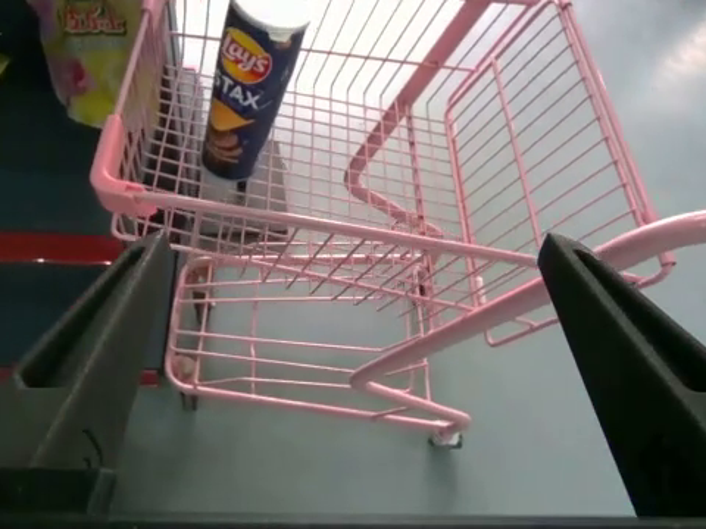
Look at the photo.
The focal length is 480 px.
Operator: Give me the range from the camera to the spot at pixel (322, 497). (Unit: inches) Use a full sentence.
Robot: The spot at pixel (322, 497) appears at a camera distance of 38.8 inches.
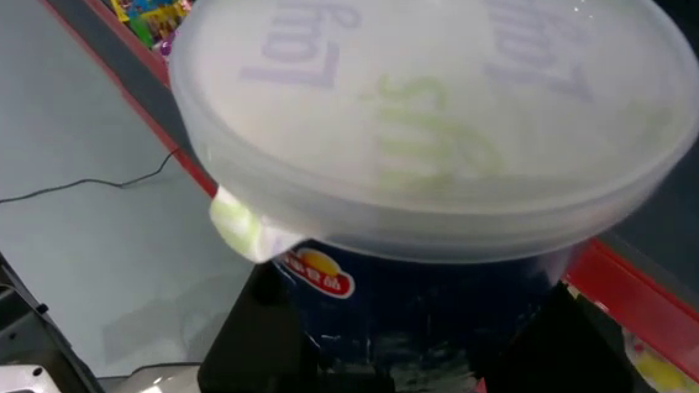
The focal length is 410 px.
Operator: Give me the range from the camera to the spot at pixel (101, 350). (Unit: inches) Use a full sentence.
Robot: The spot at pixel (101, 350) appears at a camera distance of 45.8 inches.
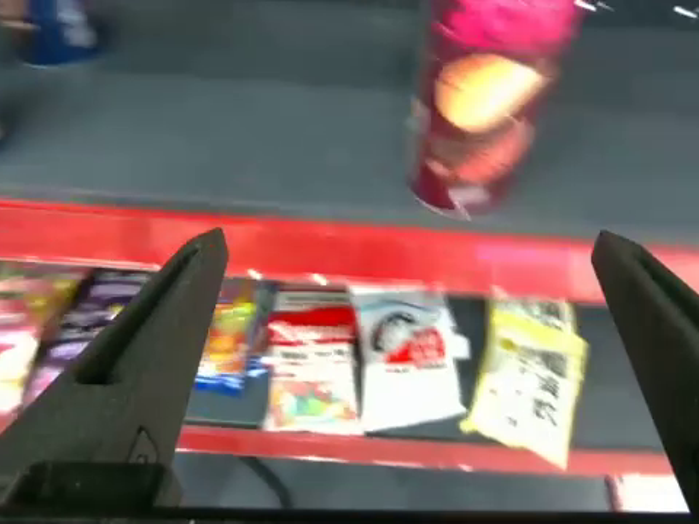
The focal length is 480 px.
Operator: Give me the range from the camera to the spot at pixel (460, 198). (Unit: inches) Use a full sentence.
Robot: The spot at pixel (460, 198) appears at a camera distance of 11.2 inches.
